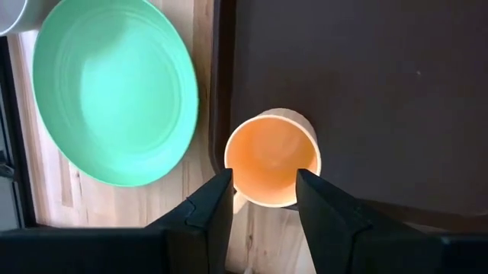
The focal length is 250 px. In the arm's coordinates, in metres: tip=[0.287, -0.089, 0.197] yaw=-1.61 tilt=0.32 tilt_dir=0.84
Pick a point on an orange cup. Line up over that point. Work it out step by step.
Orange cup: pixel (272, 158)
Where the gripper would land: (295, 132)
Error right in the image ~ -0.028 m
Error up in the image ~ -0.033 m
Image right, in the arm's axes = (cos(yaw), sin(yaw)) = (cos(-1.61), sin(-1.61)) = (-0.039, -0.999)
Image up, in the arm's axes = (-sin(yaw), cos(yaw)) = (0.999, -0.039)
Move = error right * image right + error up * image up = -0.028 * (-0.039, -0.999) + (-0.033) * (0.999, -0.039) = (-0.032, 0.029) m
New position = tip + move = (0.287, -0.089) + (-0.032, 0.029) = (0.255, -0.060) m
Distance to move = sqrt((-0.032)**2 + 0.029**2) = 0.043 m
Lined up before moving (within 0.02 m)? 0.043 >= 0.02, so no
